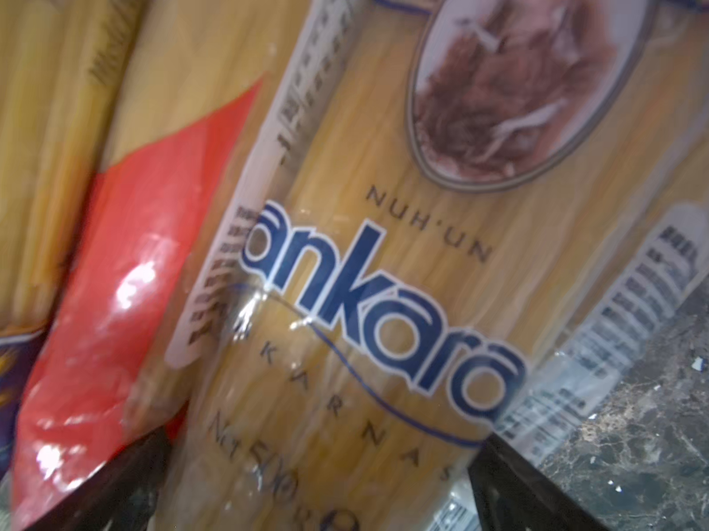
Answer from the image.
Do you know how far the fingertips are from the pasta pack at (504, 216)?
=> 3.2 inches
